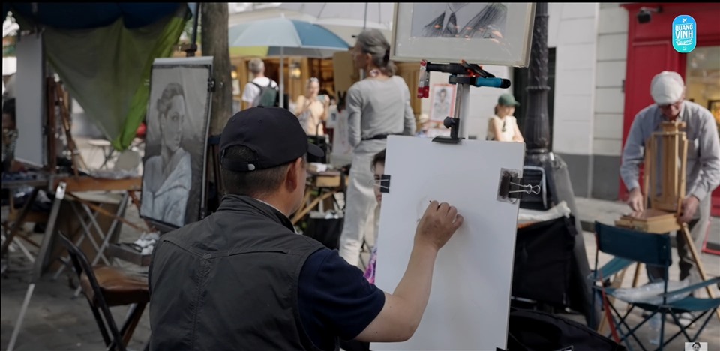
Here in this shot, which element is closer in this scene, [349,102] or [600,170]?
[349,102]

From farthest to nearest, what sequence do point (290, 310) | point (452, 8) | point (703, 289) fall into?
point (703, 289)
point (452, 8)
point (290, 310)

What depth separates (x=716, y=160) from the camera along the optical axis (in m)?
4.00

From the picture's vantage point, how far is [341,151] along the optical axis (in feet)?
22.6

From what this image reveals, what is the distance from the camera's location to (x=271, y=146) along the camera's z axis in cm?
175

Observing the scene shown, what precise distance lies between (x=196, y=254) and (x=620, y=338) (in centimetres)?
231

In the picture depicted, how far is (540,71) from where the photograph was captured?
5.47 metres

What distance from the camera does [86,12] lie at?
6.32 metres

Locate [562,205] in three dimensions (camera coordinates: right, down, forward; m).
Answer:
(1.12, 0.17, 4.16)

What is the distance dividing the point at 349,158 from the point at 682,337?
341cm

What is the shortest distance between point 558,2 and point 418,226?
357 inches

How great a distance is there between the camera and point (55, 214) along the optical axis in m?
5.25

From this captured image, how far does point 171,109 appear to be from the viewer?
4.11 meters

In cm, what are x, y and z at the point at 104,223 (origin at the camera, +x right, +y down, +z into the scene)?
(-202, 38, 596)

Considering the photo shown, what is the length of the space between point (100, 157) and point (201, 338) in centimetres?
1667

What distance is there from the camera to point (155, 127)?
4.29 m

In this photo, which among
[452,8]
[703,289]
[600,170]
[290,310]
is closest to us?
[290,310]

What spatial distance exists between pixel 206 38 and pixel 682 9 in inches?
205

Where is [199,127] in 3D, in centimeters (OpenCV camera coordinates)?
(-81, -25, 382)

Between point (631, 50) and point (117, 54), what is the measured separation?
6.25 meters

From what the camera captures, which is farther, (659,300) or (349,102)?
(349,102)

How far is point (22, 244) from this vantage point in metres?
6.62

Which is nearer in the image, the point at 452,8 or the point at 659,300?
the point at 452,8
